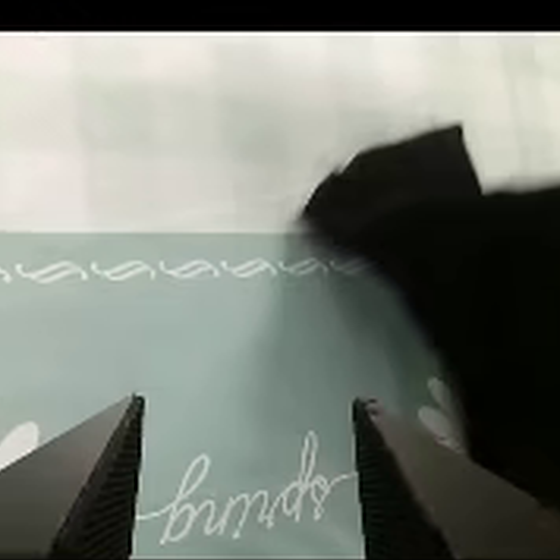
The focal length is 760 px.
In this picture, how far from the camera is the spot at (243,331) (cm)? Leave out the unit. 38.8
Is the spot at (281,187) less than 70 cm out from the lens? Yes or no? Yes.
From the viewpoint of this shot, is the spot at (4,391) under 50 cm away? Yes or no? Yes.
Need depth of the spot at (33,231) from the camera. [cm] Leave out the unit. 34.1
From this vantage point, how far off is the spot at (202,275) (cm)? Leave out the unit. 38.3
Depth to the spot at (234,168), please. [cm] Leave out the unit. 40.6
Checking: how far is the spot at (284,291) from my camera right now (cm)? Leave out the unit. 40.6
